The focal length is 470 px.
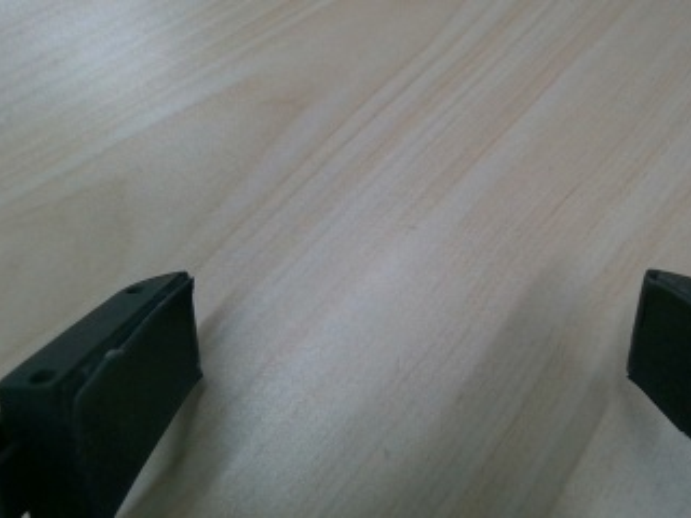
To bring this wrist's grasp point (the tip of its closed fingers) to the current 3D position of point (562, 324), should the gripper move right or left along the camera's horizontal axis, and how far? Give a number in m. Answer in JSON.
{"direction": "right", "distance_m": 0.036}

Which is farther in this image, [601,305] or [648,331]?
[601,305]

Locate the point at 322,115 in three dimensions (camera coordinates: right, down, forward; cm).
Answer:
(-0.6, -4.1, 13.6)

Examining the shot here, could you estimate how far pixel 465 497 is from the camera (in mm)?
90

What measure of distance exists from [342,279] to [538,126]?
7.7 centimetres

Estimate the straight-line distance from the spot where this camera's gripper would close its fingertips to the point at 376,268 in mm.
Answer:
9

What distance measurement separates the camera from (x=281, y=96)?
0.14 metres

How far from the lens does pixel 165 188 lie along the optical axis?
123 mm

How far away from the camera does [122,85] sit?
0.457ft

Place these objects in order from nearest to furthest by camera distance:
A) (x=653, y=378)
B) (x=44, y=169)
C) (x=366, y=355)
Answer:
(x=653, y=378)
(x=366, y=355)
(x=44, y=169)

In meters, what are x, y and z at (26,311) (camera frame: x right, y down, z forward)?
(-0.070, 0.012, 0.107)

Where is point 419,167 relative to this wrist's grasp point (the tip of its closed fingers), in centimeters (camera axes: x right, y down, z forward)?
(0.6, -3.3, 1.5)

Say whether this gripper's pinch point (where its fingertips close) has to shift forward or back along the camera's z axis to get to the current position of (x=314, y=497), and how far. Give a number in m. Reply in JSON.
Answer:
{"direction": "back", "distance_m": 0.023}

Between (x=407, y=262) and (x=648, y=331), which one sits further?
(x=407, y=262)

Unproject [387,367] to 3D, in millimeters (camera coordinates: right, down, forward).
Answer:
(9, 24, 102)

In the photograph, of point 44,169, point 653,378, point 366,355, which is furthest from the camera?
point 44,169

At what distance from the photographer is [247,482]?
91mm

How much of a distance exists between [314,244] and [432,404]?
47 mm

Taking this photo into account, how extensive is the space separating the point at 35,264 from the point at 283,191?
2.38 inches

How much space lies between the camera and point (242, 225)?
11.8 cm

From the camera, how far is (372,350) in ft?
0.34

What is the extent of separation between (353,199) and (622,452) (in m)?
0.08

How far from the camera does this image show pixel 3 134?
130 mm

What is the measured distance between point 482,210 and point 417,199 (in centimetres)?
1.7

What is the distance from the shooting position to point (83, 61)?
14.3cm

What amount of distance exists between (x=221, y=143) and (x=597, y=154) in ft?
0.35

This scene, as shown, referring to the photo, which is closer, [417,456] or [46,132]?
[417,456]
